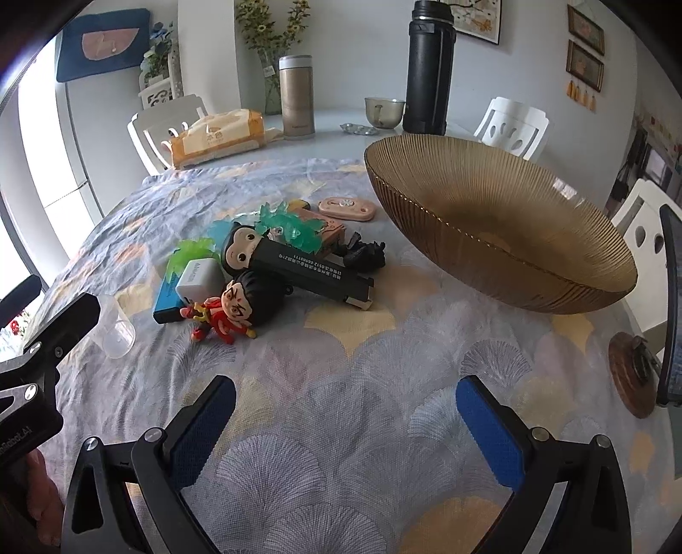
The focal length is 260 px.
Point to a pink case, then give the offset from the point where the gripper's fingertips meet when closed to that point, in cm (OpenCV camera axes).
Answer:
(348,207), offset (0.3, -12.9, 11.6)

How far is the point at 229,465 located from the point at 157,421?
2.20 inches

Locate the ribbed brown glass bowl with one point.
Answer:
(498, 221)

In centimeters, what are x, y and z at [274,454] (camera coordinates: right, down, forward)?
(-3.5, 7.6, 11.2)

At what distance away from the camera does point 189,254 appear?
178 mm

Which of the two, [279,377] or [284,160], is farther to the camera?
[284,160]

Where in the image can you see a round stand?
(626,376)

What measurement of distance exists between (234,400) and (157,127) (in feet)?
2.60

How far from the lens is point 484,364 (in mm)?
145

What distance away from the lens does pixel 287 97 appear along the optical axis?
0.41m

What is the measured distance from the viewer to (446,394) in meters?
0.13

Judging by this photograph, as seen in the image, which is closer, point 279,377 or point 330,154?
point 279,377

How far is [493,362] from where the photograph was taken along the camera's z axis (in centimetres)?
14.5

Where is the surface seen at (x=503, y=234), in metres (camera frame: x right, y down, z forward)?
(0.177, -0.075, 0.245)

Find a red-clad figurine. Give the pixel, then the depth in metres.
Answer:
(227, 310), 0.145 metres

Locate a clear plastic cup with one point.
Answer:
[114, 330]

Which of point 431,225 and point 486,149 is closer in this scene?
point 431,225

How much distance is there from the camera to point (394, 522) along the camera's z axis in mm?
90

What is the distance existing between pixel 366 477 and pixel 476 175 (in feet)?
1.09

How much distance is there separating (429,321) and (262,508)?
14.9 cm

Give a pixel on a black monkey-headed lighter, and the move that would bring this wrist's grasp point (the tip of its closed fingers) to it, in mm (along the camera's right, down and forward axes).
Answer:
(299, 266), offset (-29, -59, 31)

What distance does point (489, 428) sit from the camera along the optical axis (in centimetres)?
7.5

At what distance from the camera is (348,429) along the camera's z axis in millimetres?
123
